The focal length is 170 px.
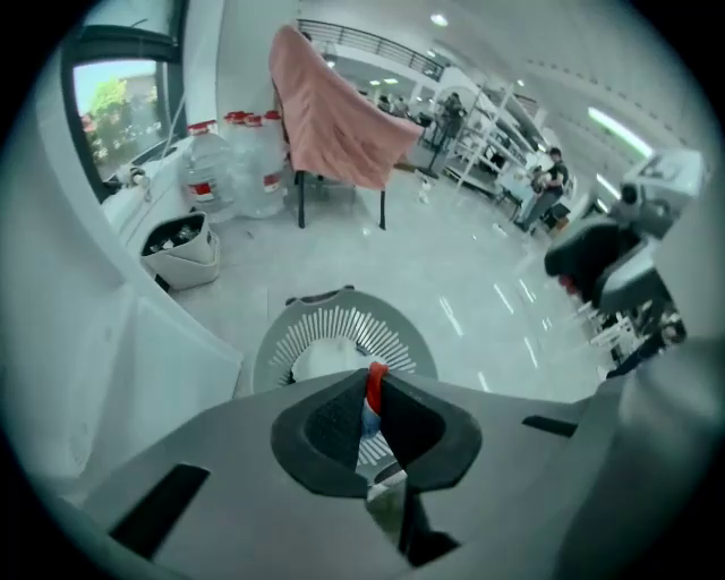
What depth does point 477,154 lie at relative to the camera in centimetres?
222.8

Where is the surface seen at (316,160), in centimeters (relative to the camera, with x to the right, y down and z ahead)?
(-21.5, -54.7, 61.5)

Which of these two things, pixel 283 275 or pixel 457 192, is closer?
pixel 283 275

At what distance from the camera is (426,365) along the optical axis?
0.341 metres

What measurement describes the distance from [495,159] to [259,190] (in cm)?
449.8

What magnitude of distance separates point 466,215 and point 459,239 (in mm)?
707

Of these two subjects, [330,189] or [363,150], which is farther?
[330,189]

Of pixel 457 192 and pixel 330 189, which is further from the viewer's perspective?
pixel 457 192

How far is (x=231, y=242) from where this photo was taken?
0.694 m

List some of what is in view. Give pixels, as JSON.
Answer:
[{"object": "pink cloth", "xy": [334, 114]}]

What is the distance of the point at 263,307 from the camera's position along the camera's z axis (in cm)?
58.0

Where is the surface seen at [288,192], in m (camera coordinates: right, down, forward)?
(-0.552, -0.674, 1.044)

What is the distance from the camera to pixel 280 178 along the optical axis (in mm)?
747

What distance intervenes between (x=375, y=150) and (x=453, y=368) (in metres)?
1.028

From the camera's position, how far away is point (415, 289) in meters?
0.830

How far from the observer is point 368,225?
3.402 ft

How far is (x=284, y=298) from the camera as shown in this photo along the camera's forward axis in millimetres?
626

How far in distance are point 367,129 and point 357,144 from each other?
0.258 ft
